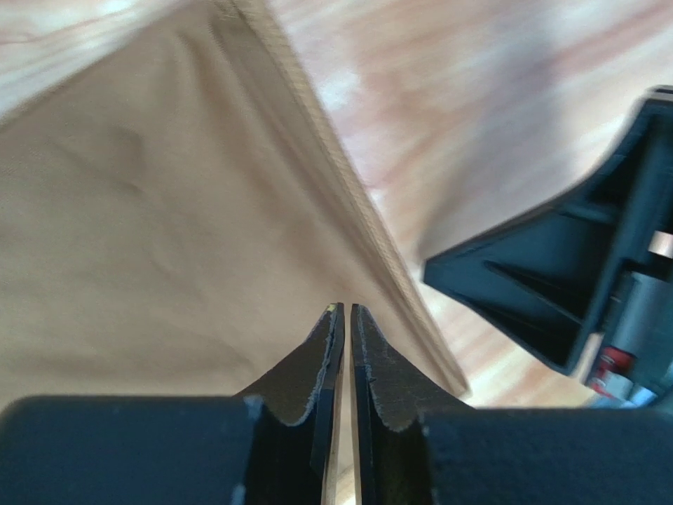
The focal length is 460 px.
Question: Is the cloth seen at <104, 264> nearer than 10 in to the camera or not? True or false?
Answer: true

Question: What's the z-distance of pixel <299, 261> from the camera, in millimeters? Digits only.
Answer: 204

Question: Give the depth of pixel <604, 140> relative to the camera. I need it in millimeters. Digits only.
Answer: 254

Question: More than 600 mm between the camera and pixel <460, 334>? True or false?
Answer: false

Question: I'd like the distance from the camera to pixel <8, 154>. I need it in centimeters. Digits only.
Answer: 15.0

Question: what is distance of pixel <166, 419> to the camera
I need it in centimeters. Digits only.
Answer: 3.2

